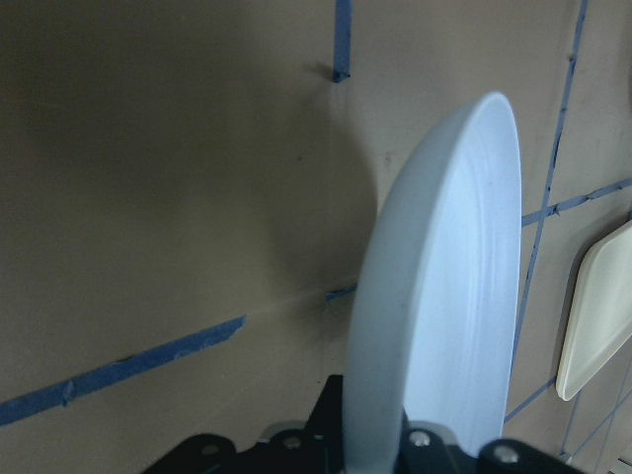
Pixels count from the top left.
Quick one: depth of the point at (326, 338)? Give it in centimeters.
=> 28.0
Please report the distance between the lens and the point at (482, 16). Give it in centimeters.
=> 27.2
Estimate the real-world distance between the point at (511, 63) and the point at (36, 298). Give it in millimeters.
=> 300
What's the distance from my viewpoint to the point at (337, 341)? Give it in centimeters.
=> 28.8
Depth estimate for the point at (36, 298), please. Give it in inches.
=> 6.7
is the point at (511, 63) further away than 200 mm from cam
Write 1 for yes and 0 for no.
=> 1
